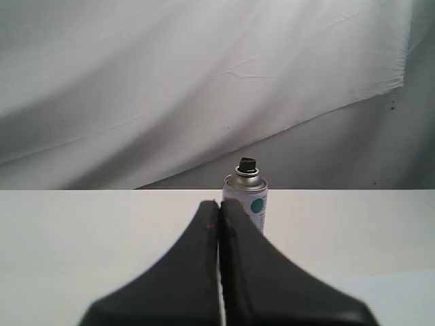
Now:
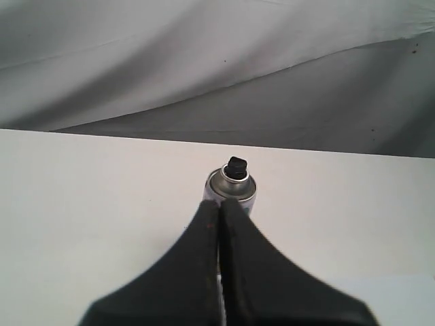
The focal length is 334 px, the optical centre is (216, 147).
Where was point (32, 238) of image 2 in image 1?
[71, 264]
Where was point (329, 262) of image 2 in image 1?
[350, 266]
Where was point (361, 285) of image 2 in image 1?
[384, 280]
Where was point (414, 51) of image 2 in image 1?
[392, 108]
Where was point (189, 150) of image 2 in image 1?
[205, 195]
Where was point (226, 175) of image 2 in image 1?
[240, 171]
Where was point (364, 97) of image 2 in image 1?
[359, 151]
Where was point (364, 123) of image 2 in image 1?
[366, 176]
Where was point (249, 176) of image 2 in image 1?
[260, 175]
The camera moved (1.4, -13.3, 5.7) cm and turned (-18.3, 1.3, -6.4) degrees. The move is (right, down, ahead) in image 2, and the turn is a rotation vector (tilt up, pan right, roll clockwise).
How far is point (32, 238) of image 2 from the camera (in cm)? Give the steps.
In image 1: (71, 264)
Lens distortion: small
Without the rotation = (71, 264) rotated by (18.3, -1.3, 6.4) degrees = (63, 137)
Shift in y = 137 - 238 = -101 px
Pixels from centre = 137 - 147 = -10 px
Depth = (focal length × move down - pixels from centre × move ahead) / shift = (334 × (-13.3) - (-10) × 5.7) / (-101) = (-4442.2 - (-57)) / (-101) = -4385.2 / (-101) = 43.4 cm
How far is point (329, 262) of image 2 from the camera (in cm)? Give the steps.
In image 1: (350, 266)
Lens distortion: small
Without the rotation = (350, 266) rotated by (18.3, -1.3, 6.4) degrees = (326, 167)
Shift in y = 167 - 262 = -95 px
Pixels from centre = 167 - 147 = 20 px
Depth = (focal length × move down - pixels from centre × move ahead) / shift = (334 × (-13.3) - 20 × 5.7) / (-95) = (-4442.2 - 114) / (-95) = -4556.2 / (-95) = 48.0 cm
